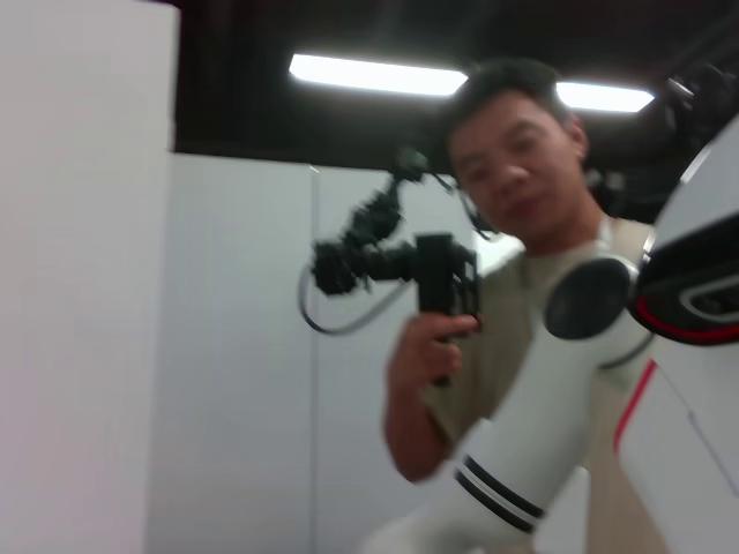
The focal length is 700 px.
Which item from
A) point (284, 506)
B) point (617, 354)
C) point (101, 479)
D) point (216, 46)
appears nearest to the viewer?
point (617, 354)

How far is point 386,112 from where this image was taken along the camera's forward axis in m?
4.14

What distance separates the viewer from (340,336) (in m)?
1.43

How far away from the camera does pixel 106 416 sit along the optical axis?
76.4 centimetres

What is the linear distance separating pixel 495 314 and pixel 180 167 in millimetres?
844

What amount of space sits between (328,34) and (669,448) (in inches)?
136.98

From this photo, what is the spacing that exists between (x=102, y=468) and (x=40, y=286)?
0.690ft

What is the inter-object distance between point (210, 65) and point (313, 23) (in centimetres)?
58.6

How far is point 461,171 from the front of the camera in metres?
0.88

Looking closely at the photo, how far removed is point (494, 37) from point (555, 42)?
31.6cm

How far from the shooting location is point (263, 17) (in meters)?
3.47

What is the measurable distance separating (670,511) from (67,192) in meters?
0.71

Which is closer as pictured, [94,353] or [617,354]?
[617,354]

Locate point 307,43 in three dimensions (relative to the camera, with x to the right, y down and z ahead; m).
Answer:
(-0.279, -1.227, 3.655)

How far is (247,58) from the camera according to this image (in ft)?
12.26

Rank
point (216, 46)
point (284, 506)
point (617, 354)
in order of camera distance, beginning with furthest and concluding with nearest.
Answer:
point (216, 46)
point (284, 506)
point (617, 354)

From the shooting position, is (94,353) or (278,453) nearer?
(94,353)

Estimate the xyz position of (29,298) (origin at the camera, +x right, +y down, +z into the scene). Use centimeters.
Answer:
(-36.3, 2.0, 77.6)

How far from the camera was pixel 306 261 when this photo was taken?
1469 mm

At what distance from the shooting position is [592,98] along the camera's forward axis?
384.3cm

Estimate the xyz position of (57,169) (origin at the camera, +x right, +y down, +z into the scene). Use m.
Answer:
(-0.355, -0.130, 0.827)

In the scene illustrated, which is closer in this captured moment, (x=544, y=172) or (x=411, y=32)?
(x=544, y=172)

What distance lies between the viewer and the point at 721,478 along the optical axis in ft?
1.14
